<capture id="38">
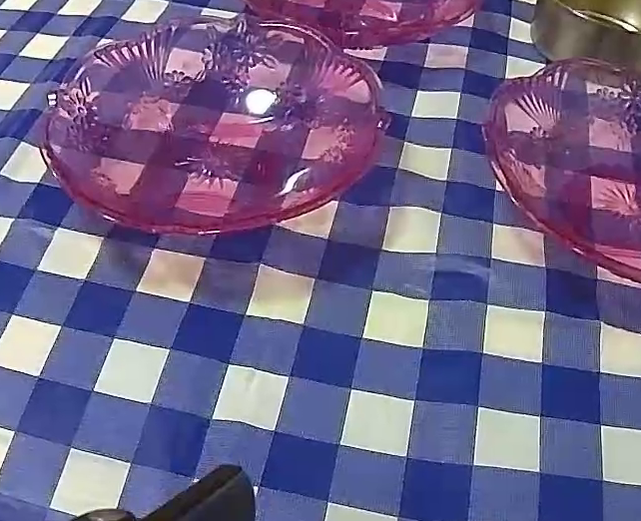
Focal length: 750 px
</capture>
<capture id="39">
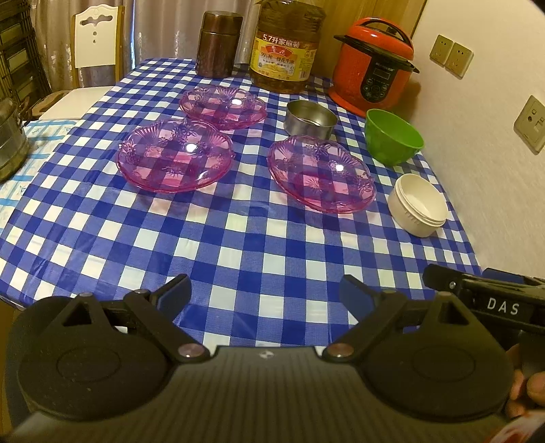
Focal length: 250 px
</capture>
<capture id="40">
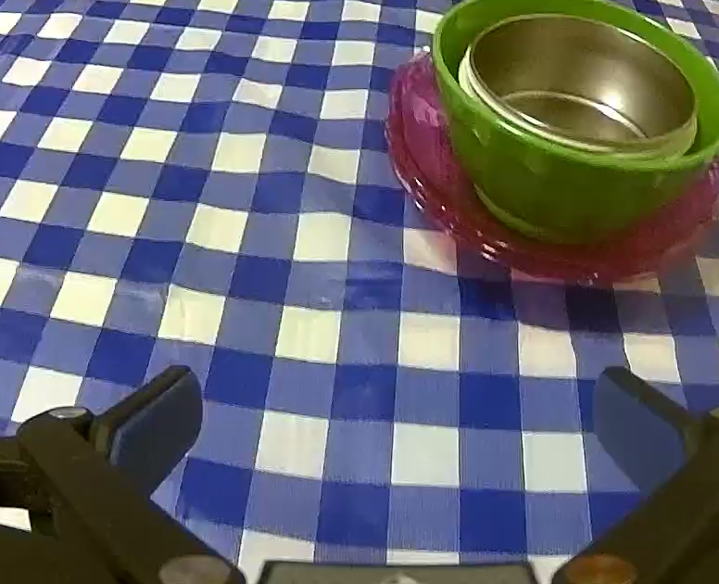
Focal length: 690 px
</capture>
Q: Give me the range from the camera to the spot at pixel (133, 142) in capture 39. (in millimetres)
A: Approximately 395mm.
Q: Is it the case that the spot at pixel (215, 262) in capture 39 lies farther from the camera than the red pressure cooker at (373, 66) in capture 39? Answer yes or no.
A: No.
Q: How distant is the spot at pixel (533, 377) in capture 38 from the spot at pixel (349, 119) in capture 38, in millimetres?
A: Approximately 184mm.
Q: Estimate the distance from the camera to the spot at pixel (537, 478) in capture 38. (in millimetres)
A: Approximately 284mm.
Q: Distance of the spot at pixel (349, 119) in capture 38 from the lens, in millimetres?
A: Approximately 418mm.
